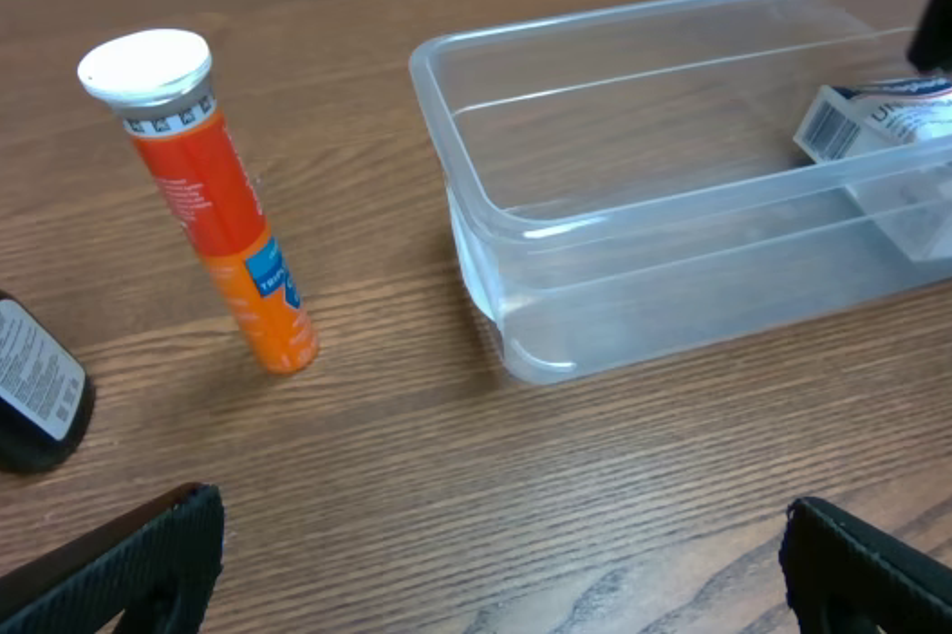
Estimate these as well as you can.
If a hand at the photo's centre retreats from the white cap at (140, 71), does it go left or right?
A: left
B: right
B
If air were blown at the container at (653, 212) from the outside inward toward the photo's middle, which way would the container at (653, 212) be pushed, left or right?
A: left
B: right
A
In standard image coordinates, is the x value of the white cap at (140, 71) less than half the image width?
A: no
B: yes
B
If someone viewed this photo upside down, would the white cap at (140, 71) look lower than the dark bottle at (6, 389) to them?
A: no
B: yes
B
